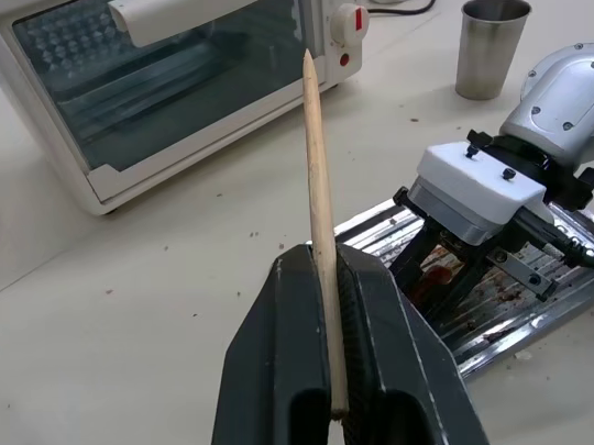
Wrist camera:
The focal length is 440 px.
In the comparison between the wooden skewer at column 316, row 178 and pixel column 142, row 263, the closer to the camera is the wooden skewer at column 316, row 178.
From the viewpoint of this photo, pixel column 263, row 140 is 0.456 metres away.
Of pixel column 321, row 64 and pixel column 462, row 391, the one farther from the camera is pixel column 321, row 64.
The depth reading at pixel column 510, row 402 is 0.238 metres.
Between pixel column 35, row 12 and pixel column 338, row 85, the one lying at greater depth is pixel column 338, row 85.
